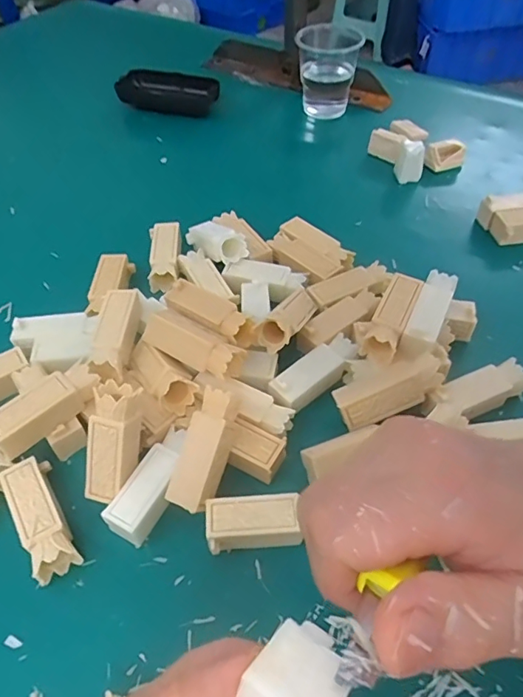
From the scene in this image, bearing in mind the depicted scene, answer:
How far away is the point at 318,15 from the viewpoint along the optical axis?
7.972 ft

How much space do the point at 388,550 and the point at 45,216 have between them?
0.422 m

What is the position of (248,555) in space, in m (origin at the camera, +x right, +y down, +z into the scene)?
(-0.007, 0.104, 0.257)

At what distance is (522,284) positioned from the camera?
0.393m

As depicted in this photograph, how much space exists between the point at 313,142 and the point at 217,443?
38.4 cm

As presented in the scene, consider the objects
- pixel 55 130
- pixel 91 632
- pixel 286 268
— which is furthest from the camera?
pixel 55 130

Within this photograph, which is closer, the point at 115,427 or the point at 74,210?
the point at 115,427

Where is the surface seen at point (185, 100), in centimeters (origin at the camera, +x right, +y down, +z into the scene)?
(-8.3, -27.1, 55.6)

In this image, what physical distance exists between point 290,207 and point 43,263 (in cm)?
22.5

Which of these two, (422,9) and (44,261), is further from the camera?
(422,9)

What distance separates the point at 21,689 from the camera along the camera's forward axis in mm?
222

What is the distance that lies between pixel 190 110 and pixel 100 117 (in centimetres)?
9.8

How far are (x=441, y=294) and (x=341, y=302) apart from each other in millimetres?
64

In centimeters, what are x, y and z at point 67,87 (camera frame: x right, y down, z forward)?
(-22.3, -30.0, 58.5)

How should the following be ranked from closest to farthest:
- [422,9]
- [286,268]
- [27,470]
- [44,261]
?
[27,470] → [286,268] → [44,261] → [422,9]

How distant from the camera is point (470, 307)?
33.3 cm

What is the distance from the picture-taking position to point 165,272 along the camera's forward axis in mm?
369

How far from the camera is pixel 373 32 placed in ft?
6.620

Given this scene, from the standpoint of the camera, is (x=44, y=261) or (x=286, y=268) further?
(x=44, y=261)

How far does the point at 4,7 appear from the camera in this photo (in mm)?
2059

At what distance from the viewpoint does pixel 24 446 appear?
0.897 ft

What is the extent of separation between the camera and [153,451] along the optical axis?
0.276 m

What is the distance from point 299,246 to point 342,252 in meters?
0.032
